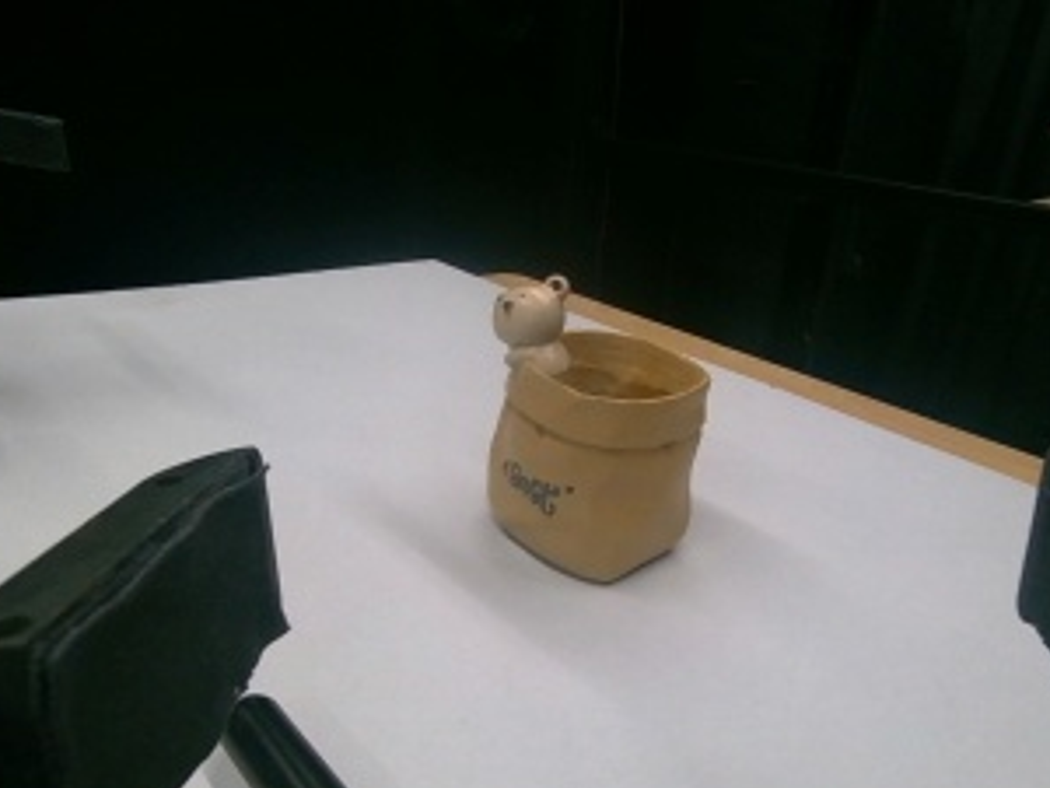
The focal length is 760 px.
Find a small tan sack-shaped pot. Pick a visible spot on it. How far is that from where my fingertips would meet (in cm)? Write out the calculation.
Where the fingertips would meet: at (636, 464), depth ≈ 11.2 cm
Small tan sack-shaped pot: at (596, 443), depth ≈ 26.7 cm
Forward = object depth - fingertip depth = 26.7 - 11.2 = 15.5 cm
Right of the fingertips ≈ -0.2 cm
Down from the fingertips ≈ 0.1 cm
Distance = sqrt(forward^2 + right^2 + down^2) = sqrt(15.5^2 + (-0.2)^2 + 0.1^2) = 15.5 cm
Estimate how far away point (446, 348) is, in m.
0.524
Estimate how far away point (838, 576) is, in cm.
31.6
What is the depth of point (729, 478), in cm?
38.9
